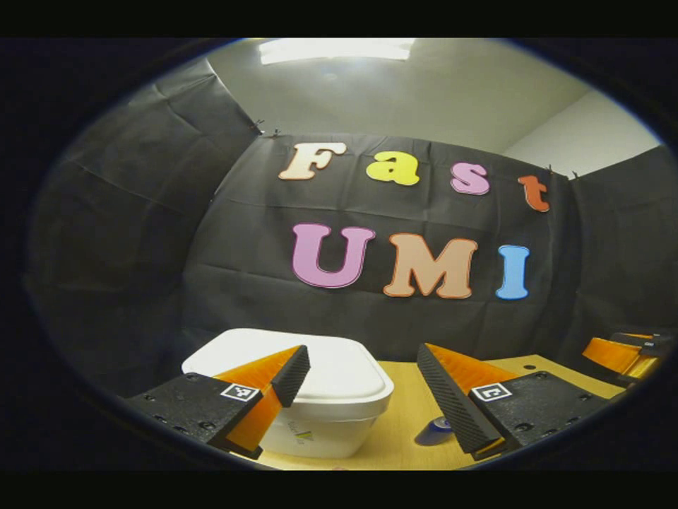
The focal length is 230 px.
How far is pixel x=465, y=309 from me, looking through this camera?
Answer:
Approximately 77.5 cm.
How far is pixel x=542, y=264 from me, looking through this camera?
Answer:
Approximately 66.4 cm.
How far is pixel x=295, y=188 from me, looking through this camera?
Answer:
Approximately 98.6 cm.
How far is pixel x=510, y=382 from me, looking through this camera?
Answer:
Approximately 6.0 cm.
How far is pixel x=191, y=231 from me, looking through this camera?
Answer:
Approximately 89.1 cm.
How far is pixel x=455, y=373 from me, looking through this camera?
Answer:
Approximately 9.2 cm.
